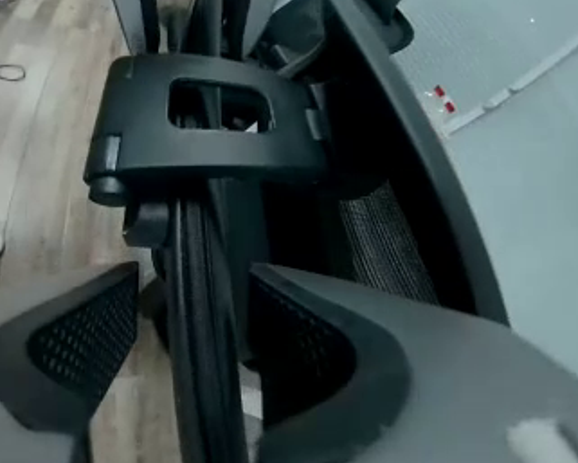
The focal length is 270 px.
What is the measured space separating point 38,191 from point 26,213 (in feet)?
0.292

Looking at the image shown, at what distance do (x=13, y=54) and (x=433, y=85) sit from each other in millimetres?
1700

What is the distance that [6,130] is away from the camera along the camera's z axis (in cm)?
57.9

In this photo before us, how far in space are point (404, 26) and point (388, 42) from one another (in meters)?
0.105

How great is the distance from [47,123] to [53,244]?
1.549ft

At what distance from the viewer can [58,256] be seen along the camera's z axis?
71.7 centimetres

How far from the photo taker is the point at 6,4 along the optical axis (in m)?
0.492

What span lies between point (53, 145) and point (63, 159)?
0.243 feet

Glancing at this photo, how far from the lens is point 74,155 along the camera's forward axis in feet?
2.547

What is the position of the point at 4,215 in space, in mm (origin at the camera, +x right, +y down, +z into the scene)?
(-887, 26, 587)

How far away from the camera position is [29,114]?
641 mm

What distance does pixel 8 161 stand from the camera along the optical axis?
590 mm

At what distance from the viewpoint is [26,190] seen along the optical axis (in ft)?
2.103

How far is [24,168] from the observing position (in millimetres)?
635

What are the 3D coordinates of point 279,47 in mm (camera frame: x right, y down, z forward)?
(1, -410, 534)

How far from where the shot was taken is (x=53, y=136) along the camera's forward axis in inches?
28.11

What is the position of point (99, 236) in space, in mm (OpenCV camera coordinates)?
(-646, 58, 826)

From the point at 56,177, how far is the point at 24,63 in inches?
21.70
